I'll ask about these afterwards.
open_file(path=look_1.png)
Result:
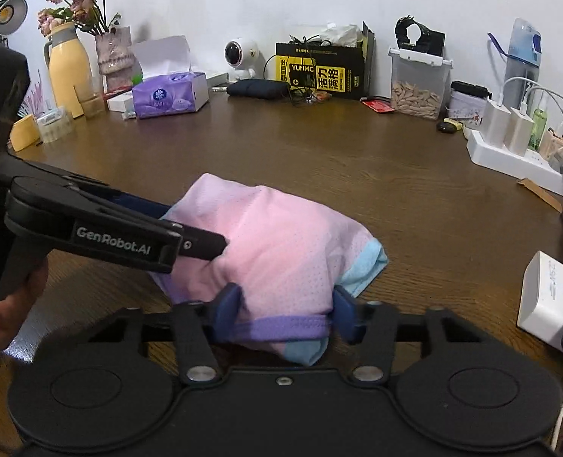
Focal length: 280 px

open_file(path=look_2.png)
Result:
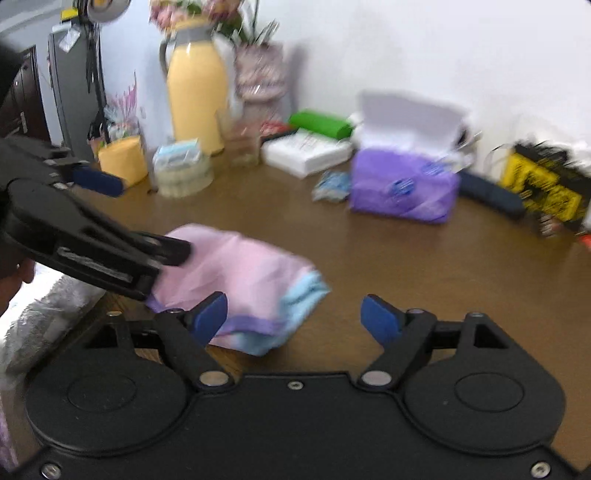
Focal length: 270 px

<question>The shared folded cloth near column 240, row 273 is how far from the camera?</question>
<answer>208mm.</answer>
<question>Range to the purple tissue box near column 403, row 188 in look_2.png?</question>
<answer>319mm.</answer>
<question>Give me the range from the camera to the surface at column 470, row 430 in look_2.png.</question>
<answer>33mm.</answer>
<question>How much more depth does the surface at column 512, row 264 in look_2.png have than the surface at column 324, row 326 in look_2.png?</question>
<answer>43mm.</answer>
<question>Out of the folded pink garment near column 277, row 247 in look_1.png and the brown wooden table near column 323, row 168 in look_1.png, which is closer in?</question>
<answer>The folded pink garment.</answer>
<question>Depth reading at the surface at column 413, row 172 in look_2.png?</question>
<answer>309mm.</answer>
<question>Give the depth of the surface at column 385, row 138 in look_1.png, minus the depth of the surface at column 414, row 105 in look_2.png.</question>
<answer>87mm.</answer>
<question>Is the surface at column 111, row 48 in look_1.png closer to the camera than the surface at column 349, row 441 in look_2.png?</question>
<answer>No.</answer>
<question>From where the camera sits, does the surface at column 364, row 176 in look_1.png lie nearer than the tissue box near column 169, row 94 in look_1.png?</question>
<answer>Yes.</answer>
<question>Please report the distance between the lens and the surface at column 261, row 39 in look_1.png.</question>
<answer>581mm.</answer>
